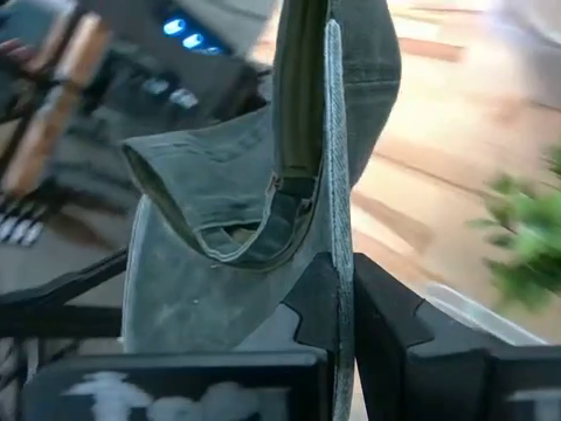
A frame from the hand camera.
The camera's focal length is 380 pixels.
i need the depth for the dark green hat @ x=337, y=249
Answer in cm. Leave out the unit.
9.5
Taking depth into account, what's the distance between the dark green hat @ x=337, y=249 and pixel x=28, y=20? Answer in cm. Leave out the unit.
161.8
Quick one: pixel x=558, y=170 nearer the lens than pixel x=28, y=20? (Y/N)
Y.
